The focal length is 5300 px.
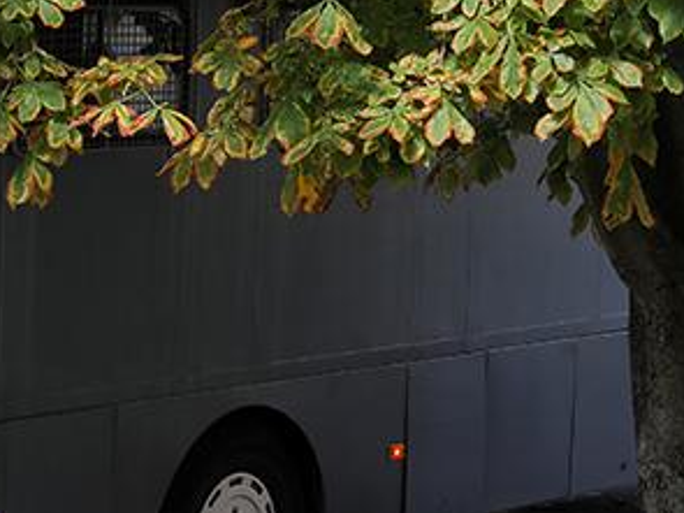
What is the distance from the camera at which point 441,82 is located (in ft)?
47.1

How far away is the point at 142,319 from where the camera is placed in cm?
2061

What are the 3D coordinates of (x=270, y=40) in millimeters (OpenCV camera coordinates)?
(-251, -753, 18518)

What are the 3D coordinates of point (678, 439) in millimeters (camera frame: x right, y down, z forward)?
(1161, 633, 18348)

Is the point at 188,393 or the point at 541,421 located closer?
the point at 188,393

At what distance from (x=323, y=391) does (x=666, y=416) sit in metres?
4.37

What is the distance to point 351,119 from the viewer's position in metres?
14.6

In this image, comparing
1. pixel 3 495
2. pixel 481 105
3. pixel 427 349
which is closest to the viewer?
pixel 481 105

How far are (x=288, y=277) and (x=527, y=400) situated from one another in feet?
11.2

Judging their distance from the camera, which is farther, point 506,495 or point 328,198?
point 506,495

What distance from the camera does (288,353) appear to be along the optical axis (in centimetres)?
2219

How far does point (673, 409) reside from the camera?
724 inches

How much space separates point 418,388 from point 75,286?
4104mm

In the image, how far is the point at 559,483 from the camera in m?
25.8

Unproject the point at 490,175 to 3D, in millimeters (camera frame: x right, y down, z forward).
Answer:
(452, -247, 16169)

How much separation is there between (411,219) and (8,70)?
27.4 ft

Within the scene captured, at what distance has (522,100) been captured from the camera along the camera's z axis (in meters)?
14.6

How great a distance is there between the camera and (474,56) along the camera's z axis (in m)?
14.4

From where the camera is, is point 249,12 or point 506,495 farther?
point 506,495

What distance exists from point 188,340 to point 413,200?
274cm

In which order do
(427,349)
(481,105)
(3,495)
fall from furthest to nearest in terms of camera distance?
(427,349)
(3,495)
(481,105)

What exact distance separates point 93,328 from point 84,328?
0.08 m

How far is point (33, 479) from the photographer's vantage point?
19.8 m
